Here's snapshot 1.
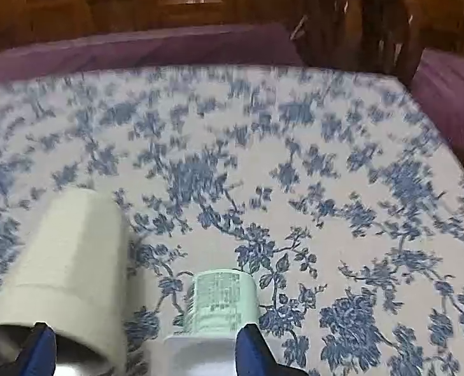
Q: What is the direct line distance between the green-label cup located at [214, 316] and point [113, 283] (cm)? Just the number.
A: 6.2
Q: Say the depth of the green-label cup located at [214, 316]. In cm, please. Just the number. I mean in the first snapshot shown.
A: 21.0
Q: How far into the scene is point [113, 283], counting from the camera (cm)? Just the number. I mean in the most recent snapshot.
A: 21.6
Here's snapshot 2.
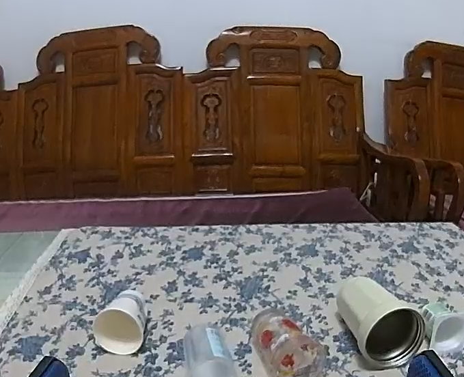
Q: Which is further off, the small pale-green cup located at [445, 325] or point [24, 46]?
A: point [24, 46]
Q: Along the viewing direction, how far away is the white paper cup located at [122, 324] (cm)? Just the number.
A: 52.0
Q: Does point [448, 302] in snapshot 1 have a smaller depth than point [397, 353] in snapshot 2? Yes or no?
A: Yes.
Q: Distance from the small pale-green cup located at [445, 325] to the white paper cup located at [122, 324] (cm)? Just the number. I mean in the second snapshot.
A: 44.7
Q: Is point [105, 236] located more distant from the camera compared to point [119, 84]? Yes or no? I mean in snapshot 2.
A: No.
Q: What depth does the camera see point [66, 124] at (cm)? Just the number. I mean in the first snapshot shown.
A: 47.8
